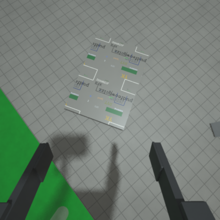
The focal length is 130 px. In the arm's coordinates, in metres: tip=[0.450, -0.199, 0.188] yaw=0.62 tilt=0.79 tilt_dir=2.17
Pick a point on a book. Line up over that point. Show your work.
Book: pixel (108, 81)
Spot straight below the gripper: (104, 143)
Gap right in the image ≈ 0.010 m
Gap up in the image ≈ 0.136 m
Image right, in the arm's axes = (cos(yaw), sin(yaw)) = (cos(0.62), sin(0.62)) = (0.814, 0.581)
Image up, in the arm's axes = (-sin(yaw), cos(yaw)) = (-0.581, 0.814)
Move = gap right × image right + gap up × image up = 0.010 × (0.814, 0.581) + 0.136 × (-0.581, 0.814) = (-0.071, 0.117) m
Target = tip + move = (0.450, -0.199) + (-0.071, 0.117) = (0.379, -0.082) m
Distance to move = √((-0.071)² + 0.117²) = 0.137 m
Lined up before moving (within 0.02 m)? 0.137 ≥ 0.02, so no
